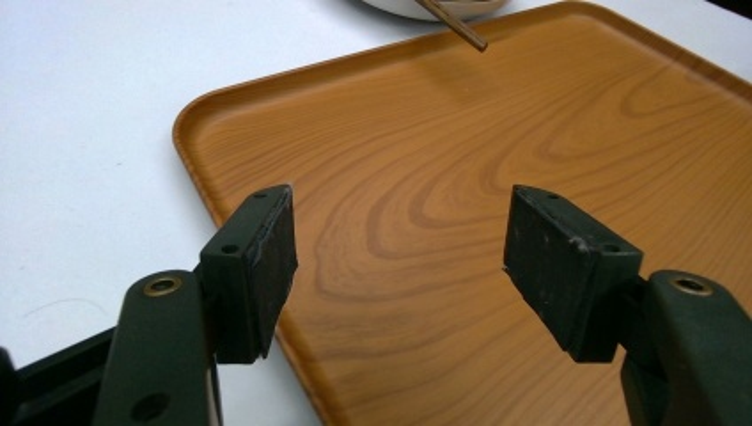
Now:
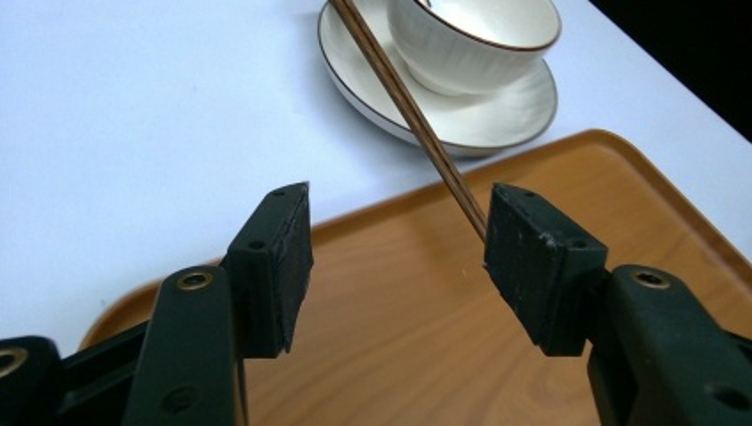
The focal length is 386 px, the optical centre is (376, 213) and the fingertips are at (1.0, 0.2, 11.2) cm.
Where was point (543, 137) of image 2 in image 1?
[518, 3]
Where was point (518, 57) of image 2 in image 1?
out of view
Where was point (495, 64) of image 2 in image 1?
out of view
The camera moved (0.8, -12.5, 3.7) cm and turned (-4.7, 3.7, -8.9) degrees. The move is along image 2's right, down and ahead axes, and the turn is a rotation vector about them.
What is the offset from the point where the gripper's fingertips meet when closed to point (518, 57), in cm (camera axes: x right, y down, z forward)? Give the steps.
In image 1: out of view, so can't triangulate
Estimated depth ~ 22.7 cm
Right of the camera = (x - centre x) * depth / focal length = (518 - 376) * 22.7 / 386 = 8.4 cm
Down from the camera = (y - centre y) * depth / focal length = (57 - 213) * 22.7 / 386 = -9.2 cm
Offset = (right, down, depth) - fingertips = (8.4, -9.2, 22.7) - (1.0, 0.2, 11.2) = (7.4, -9.4, 11.5) cm
Would closing now pinch that exact spot? no
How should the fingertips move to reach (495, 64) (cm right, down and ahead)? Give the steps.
In image 1: out of view, so can't triangulate
Estimated depth ~ 22.9 cm
Right of the camera = (x - centre x) * depth / focal length = (495 - 376) * 22.9 / 386 = 7.1 cm
Down from the camera = (y - centre y) * depth / focal length = (64 - 213) * 22.9 / 386 = -8.8 cm
Offset = (right, down, depth) - fingertips = (7.1, -8.8, 22.9) - (1.0, 0.2, 11.2) = (6.1, -9.0, 11.7) cm
Would closing now pinch that exact spot? no
